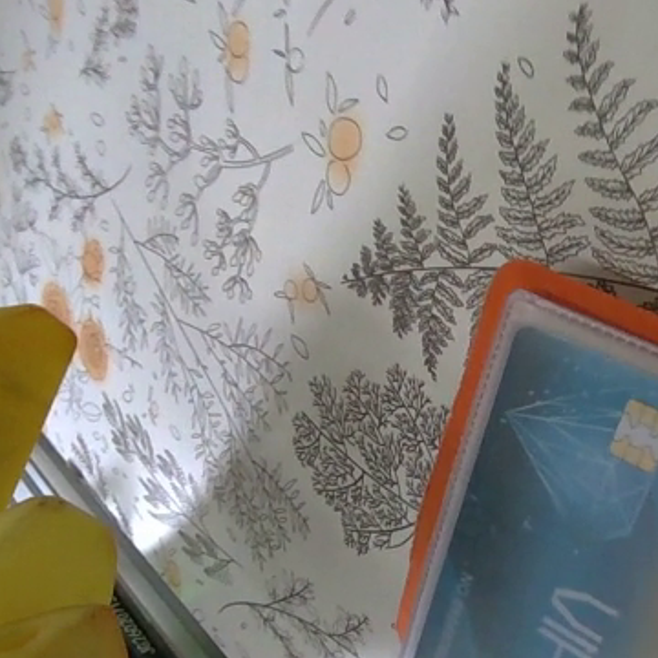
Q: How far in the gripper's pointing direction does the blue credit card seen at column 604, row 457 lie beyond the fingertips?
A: 36 mm.
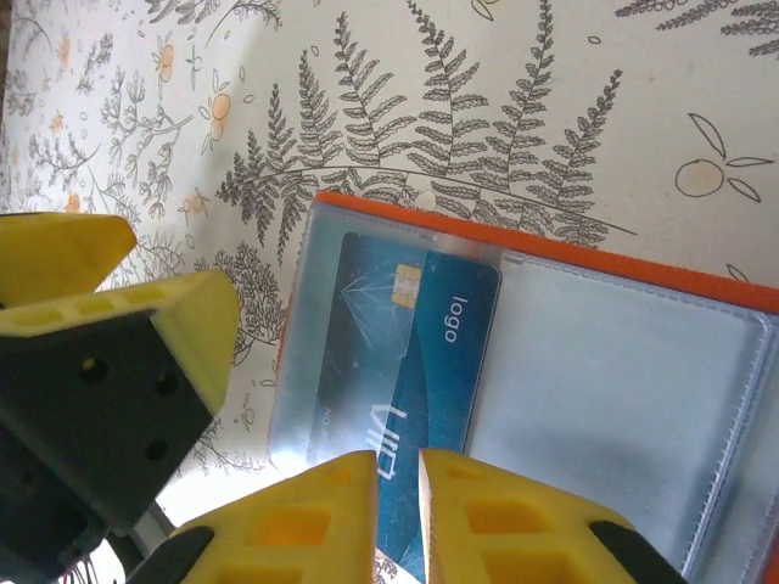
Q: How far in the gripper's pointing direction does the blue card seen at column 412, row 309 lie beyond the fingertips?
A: 46 mm.
